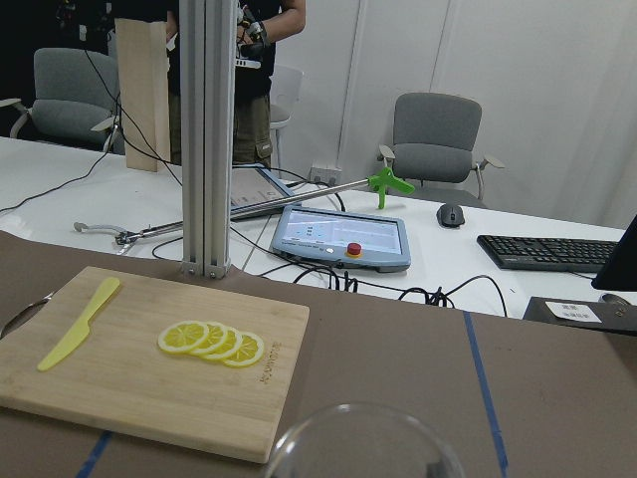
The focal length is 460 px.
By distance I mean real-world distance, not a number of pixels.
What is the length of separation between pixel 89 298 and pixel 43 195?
65.5 cm

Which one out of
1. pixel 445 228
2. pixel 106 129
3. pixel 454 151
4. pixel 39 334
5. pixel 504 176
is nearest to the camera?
pixel 39 334

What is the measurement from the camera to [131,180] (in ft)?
4.097

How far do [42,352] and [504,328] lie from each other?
1.979 ft

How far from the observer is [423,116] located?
2.285m

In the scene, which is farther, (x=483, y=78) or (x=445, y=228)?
(x=483, y=78)

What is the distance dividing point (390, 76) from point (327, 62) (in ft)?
1.087

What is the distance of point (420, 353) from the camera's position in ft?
1.997

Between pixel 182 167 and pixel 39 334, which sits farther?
pixel 182 167

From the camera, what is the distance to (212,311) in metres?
0.608

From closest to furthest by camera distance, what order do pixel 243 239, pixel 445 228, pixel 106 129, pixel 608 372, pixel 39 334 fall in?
pixel 39 334 → pixel 608 372 → pixel 243 239 → pixel 445 228 → pixel 106 129

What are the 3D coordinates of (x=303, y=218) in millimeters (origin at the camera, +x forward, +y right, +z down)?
(1095, -40, -45)

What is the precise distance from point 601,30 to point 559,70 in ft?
0.787

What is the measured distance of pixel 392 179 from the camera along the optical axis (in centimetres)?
122.0

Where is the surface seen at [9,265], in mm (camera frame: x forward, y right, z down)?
(674, -455, 41)

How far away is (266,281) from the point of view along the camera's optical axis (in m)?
0.707

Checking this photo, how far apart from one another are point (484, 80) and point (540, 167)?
0.588 m

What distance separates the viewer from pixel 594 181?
2.264 meters

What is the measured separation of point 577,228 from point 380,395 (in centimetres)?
102.5

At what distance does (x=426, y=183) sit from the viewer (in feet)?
8.097

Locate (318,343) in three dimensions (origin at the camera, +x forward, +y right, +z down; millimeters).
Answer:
(604, -1, 139)

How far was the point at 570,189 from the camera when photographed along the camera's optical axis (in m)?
2.552

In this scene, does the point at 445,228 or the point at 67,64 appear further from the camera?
the point at 67,64
